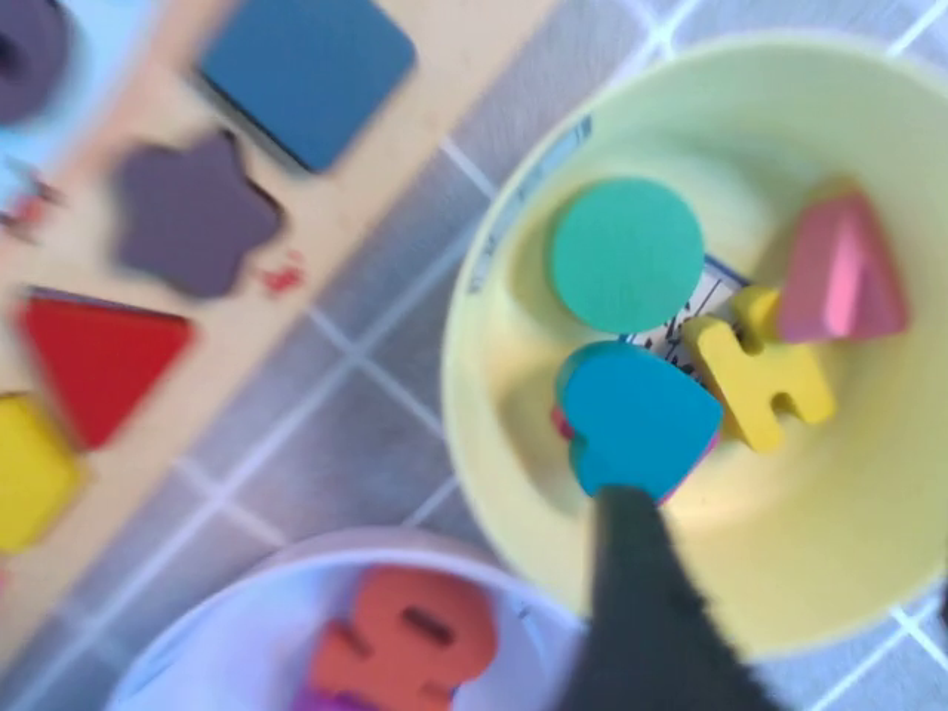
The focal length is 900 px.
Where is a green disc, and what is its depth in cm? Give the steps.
Position in the image: (625, 256)
Opposite edges: (545, 255), (704, 255)
Apparent size = 704 - 545 = 159 px
True size ~ 3.4 cm
Distance = focal length * true size / apparent size = 900 * 3.4 / 159 = 19.2 cm
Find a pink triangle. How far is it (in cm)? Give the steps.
Position in the image: (840, 273)
Opposite edges: (836, 195), (844, 339)
Apparent size = sqrt((844 - 836)**2 + (339 - 195)**2) = 144 px
True size ~ 3.1 cm
Distance = focal length * true size / apparent size = 900 * 3.1 / 144 = 19.4 cm
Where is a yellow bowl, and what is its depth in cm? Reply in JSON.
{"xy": [504, 430], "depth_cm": 21.7}
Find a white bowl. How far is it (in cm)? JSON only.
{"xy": [298, 652], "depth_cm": 23.2}
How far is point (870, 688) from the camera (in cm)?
24.7
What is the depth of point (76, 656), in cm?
22.7
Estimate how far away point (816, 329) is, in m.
0.197
